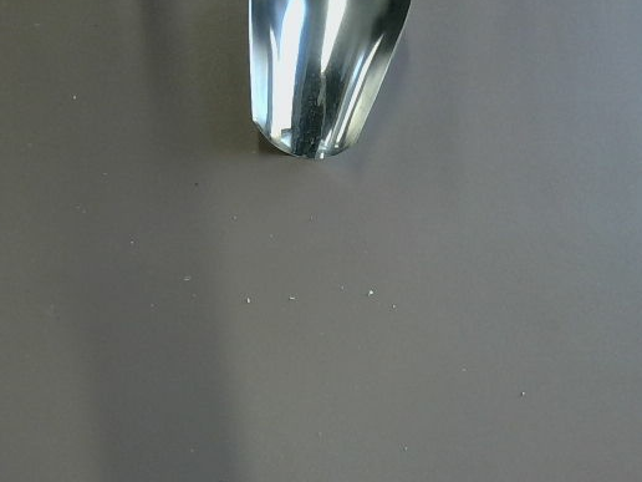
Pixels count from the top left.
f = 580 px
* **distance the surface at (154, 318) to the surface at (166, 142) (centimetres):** 11.5
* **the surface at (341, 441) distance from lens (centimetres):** 37.6
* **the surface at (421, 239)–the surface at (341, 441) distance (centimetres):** 14.3
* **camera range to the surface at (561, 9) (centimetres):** 38.5
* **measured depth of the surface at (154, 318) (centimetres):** 37.6
